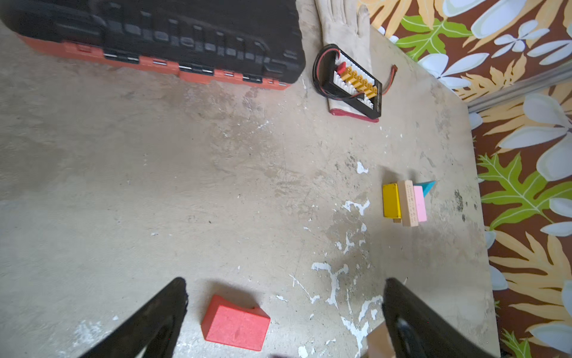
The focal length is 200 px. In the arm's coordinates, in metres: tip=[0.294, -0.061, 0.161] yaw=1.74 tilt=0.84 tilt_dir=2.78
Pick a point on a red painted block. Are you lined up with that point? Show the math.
Red painted block: at (235, 326)
Spot straight below the gripper: (215, 255)
Offset right in the picture ≈ 0.018 m
Offset up in the picture ≈ -0.060 m
Picture right, in the arm's axes = (cos(yaw), sin(yaw)) = (cos(1.74), sin(1.74)) = (-0.168, 0.986)
Picture up, in the arm's axes = (-sin(yaw), cos(yaw)) = (-0.986, -0.168)
Move = offset right × picture right + offset up × picture up = 0.018 × (-0.168, 0.986) + (-0.060) × (-0.986, -0.168) = (0.056, 0.028) m
Target = tip + move = (0.294, -0.061) + (0.056, 0.028) = (0.350, -0.033) m
Length of the move = √(0.056² + 0.028²) = 0.063 m
Lined up (within 0.02 m)? 0.063 ≥ 0.02, so no
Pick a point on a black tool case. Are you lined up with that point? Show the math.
Black tool case: at (239, 36)
Spot straight below the gripper: (215, 255)
Offset right in the picture ≈ -0.005 m, after correcting for the viewing angle (in raw pixels, the point is right of the landing spot)
Offset up in the picture ≈ 0.211 m
Picture right, in the arm's axes = (cos(yaw), sin(yaw)) = (cos(1.74), sin(1.74)) = (-0.168, 0.986)
Picture up, in the arm's axes = (-sin(yaw), cos(yaw)) = (-0.986, -0.168)
Move = offset right × picture right + offset up × picture up = -0.005 × (-0.168, 0.986) + 0.211 × (-0.986, -0.168) = (-0.207, -0.040) m
Target = tip + move = (0.294, -0.061) + (-0.207, -0.040) = (0.087, -0.101) m
Length of the move = √((-0.207)² + (-0.040)²) = 0.211 m
Lined up (within 0.02 m)? 0.211 ≥ 0.02, so no
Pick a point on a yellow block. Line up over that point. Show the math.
Yellow block: at (392, 209)
Spot straight below the gripper: (215, 255)
Offset right in the picture ≈ 0.302 m
Offset up in the picture ≈ 0.056 m
Picture right, in the arm's axes = (cos(yaw), sin(yaw)) = (cos(1.74), sin(1.74)) = (-0.168, 0.986)
Picture up, in the arm's axes = (-sin(yaw), cos(yaw)) = (-0.986, -0.168)
Move = offset right × picture right + offset up × picture up = 0.302 × (-0.168, 0.986) + 0.056 × (-0.986, -0.168) = (-0.106, 0.288) m
Target = tip + move = (0.294, -0.061) + (-0.106, 0.288) = (0.188, 0.227) m
Length of the move = √((-0.106)² + 0.288²) = 0.307 m
Lined up already (within 0.02 m)? 0.307 ≥ 0.02, so no
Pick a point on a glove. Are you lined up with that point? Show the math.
Glove: at (344, 21)
Spot straight below the gripper: (215, 255)
Offset right in the picture ≈ 0.202 m
Offset up in the picture ≈ 0.381 m
Picture right, in the arm's axes = (cos(yaw), sin(yaw)) = (cos(1.74), sin(1.74)) = (-0.168, 0.986)
Picture up, in the arm's axes = (-sin(yaw), cos(yaw)) = (-0.986, -0.168)
Move = offset right × picture right + offset up × picture up = 0.202 × (-0.168, 0.986) + 0.381 × (-0.986, -0.168) = (-0.410, 0.135) m
Target = tip + move = (0.294, -0.061) + (-0.410, 0.135) = (-0.116, 0.074) m
Length of the move = √((-0.410)² + 0.135²) = 0.432 m
Lined up (within 0.02 m)? 0.432 ≥ 0.02, so no
